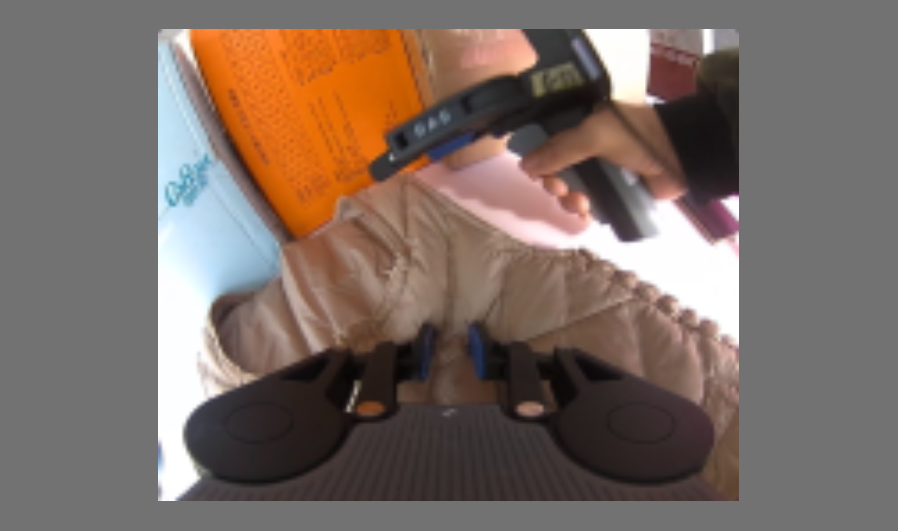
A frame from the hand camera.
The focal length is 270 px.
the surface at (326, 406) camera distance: 5.7 centimeters
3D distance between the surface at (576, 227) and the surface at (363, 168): 23.1 centimeters
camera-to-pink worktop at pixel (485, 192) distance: 25.0 centimeters
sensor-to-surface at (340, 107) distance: 23.0 centimeters
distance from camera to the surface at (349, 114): 24.0 centimeters
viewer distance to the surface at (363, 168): 28.6 centimeters
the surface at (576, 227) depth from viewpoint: 20.0 centimeters
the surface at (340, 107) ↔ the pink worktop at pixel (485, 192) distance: 17.5 centimeters
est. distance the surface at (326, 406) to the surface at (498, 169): 26.7 centimeters
